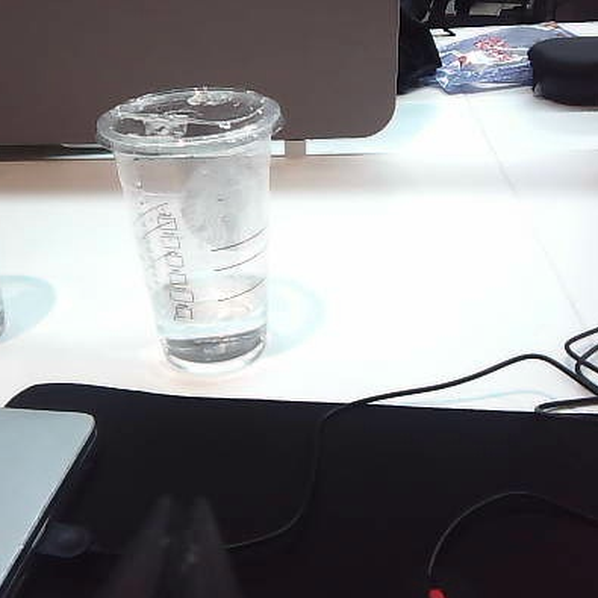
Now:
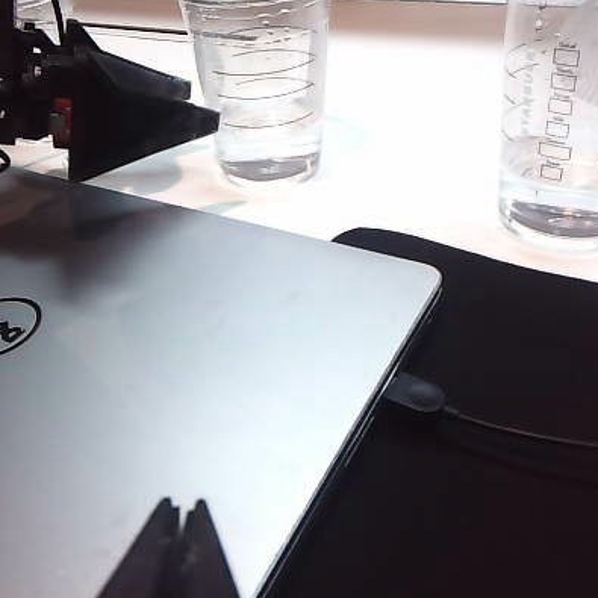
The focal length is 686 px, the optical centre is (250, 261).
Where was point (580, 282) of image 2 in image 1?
[216, 401]
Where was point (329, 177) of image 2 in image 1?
[16, 336]
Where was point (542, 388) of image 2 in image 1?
[180, 506]
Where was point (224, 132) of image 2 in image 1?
out of view
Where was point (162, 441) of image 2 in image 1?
out of view
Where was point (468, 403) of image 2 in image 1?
[117, 536]
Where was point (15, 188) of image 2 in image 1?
out of view
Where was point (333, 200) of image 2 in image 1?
[17, 360]
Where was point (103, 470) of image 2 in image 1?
out of view
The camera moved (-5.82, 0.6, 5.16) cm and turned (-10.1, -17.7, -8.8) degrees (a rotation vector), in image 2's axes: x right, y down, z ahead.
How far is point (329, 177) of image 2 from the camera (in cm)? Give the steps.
Same point in image 1: (16, 336)
Lens distortion: small
Corrected for the turn = (16, 336) rotated by (10.1, 17.7, 8.8) degrees = (237, 195)
Shift in x = 237 - 329 = -92 px
Pixels from centre = 237 - 250 = -13 px
Depth = (focal length * move right - pixels from centre * move ahead) / shift = (686 * (-5.82) - (-13) * 5.16) / (-92) = (-3992.52 - (-67.08)) / (-92) = -3925.44 / (-92) = 42.7 cm
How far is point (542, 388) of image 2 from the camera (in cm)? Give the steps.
Same point in image 1: (180, 506)
Lens distortion: small
Corrected for the turn = (180, 506) rotated by (10.1, 17.7, 8.8) degrees = (366, 381)
Shift in x = 366 - 542 = -176 px
Pixels from centre = 366 - 250 = 116 px
Depth = (focal length * move right - pixels from centre * move ahead) / shift = (686 * (-5.82) - 116 * 5.16) / (-176) = (-3992.52 - 598.56) / (-176) = -4591.08 / (-176) = 26.1 cm
